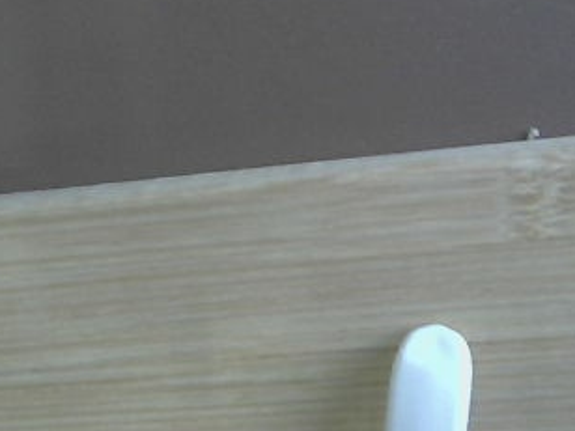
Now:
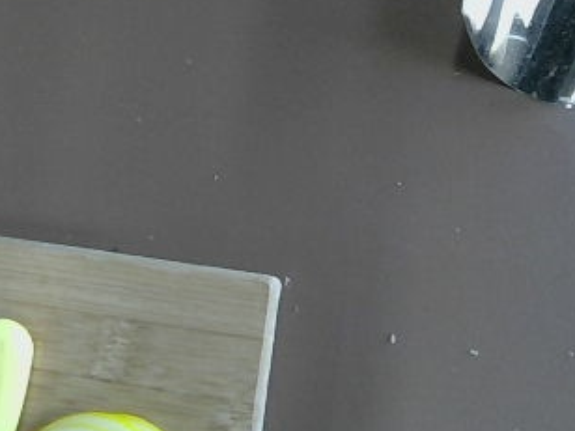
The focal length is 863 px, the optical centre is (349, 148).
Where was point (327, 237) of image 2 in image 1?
out of view
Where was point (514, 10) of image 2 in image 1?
out of view
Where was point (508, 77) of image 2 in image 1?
out of view
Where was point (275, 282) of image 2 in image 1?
out of view
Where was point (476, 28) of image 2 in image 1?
out of view
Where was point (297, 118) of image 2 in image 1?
out of view
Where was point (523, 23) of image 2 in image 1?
out of view
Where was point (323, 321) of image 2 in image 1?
out of view
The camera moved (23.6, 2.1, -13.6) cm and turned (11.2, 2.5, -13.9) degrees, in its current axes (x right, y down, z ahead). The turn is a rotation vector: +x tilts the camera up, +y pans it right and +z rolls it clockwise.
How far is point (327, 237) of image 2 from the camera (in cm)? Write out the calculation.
Same point in image 1: out of view, so can't triangulate
Depth: about 31.4 cm
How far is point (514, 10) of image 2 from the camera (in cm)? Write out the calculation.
Same point in image 1: out of view, so can't triangulate
Depth: about 29.4 cm
